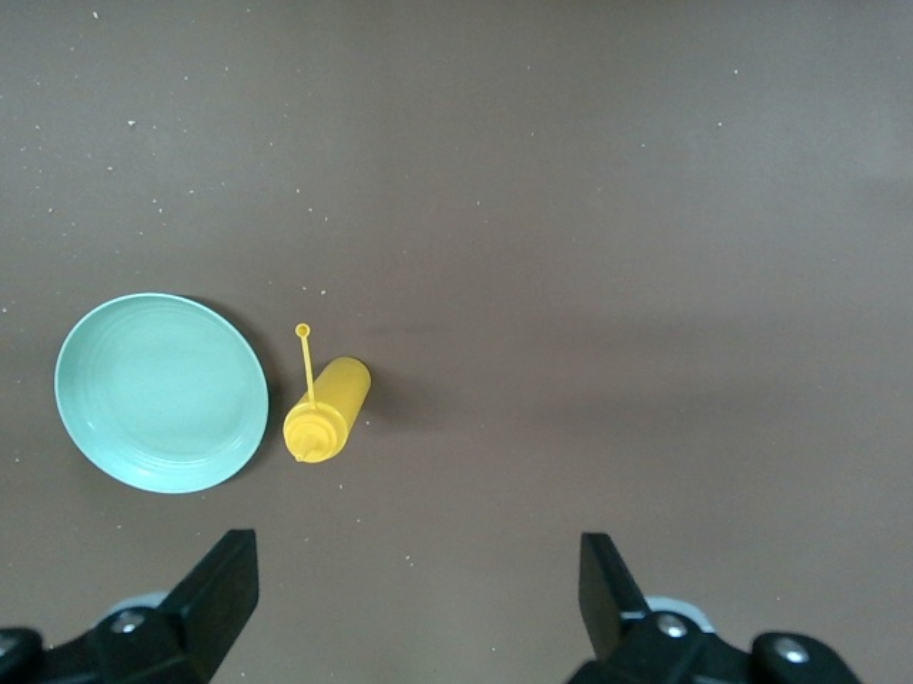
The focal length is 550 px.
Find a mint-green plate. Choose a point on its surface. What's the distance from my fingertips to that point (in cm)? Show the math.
Where the fingertips would meet: pixel (424, 545), depth ≈ 16.4 cm
Mint-green plate: pixel (160, 385), depth ≈ 53.6 cm
Forward = object depth − fingertip depth = 53.6 − 16.4 = 37.2 cm
Right of the fingertips ≈ -28.2 cm
Down from the fingertips ≈ -2.0 cm
Straight-line distance = √(forward² + right² + down²) = √(37.2² + (-28.2)² + (-2.0)²) = 46.7 cm
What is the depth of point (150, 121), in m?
0.489
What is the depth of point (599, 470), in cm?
57.5
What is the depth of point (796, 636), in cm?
9.8
